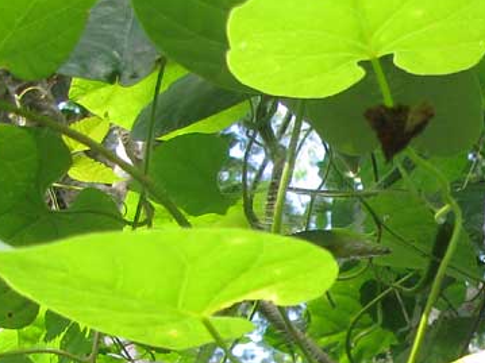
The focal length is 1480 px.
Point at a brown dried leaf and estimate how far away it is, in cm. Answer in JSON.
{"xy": [397, 124], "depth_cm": 33.5}
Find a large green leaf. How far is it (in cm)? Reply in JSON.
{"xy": [157, 277], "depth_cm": 28.6}
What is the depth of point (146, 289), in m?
0.290
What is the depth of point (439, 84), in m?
0.394
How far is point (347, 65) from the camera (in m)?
0.342
